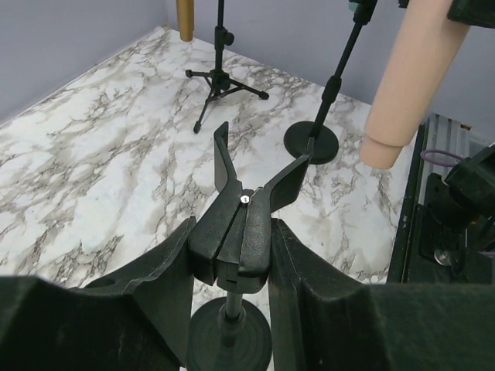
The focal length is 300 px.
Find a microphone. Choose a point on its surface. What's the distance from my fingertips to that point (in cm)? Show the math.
Where the fingertips would meet: at (236, 227), depth ≈ 14.9 cm
Microphone: at (406, 76), depth ≈ 16.6 cm
Ahead = object depth − fingertip depth = 16.6 − 14.9 = 1.7 cm
Right of the fingertips ≈ 9.3 cm
Down from the fingertips ≈ -8.1 cm
Distance = √(ahead² + right² + down²) = √(1.7² + 9.3² + (-8.1)²) = 12.4 cm
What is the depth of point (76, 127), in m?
0.561
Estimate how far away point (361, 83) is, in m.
0.734
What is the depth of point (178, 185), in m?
0.510
